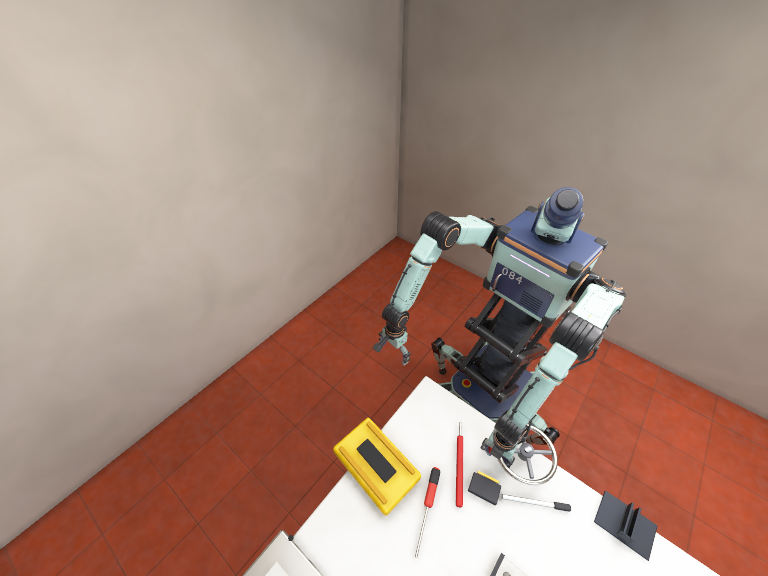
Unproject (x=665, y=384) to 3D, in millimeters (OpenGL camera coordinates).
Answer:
(1702, -584, -2184)

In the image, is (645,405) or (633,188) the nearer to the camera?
(633,188)

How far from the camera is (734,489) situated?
70.42 inches

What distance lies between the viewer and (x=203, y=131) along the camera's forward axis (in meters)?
1.481

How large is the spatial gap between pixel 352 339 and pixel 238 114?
1.451 metres

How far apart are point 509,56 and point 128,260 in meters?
2.016

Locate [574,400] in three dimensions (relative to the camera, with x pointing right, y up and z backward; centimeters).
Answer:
(111.5, -65.8, -211.4)

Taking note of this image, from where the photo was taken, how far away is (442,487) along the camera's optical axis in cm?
114.6

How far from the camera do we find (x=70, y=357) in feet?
4.857

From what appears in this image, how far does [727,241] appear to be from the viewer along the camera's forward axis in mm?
1684

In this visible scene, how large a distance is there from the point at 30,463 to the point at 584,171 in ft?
9.647

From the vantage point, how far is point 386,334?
1.257m

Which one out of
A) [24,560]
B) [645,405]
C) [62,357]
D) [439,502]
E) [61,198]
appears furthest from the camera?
[645,405]

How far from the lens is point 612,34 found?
5.021ft

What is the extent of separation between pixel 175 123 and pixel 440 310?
73.99 inches

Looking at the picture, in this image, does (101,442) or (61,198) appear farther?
(101,442)

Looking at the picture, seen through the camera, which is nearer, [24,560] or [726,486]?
[24,560]

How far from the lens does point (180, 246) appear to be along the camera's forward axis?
5.362ft

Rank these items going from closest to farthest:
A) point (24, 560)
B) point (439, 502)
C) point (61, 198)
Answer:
point (439, 502) → point (61, 198) → point (24, 560)

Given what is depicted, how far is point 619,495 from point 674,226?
135.1 centimetres

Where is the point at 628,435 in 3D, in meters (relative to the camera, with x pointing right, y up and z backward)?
(1.336, -0.806, -1.973)

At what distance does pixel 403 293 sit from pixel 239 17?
1.251 m

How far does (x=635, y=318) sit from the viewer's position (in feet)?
7.195
